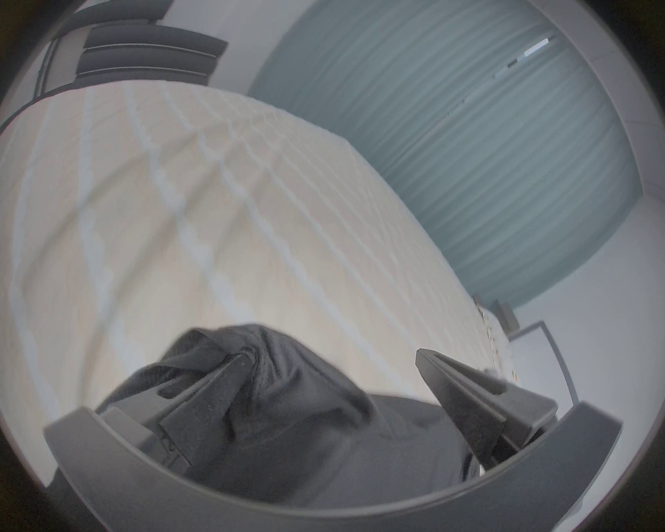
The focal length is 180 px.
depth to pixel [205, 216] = 5 inches
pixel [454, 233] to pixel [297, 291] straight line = 58 inches
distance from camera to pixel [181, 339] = 3 inches
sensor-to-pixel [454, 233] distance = 48 inches
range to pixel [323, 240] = 9 inches
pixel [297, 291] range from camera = 6 inches
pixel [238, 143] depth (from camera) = 9 inches
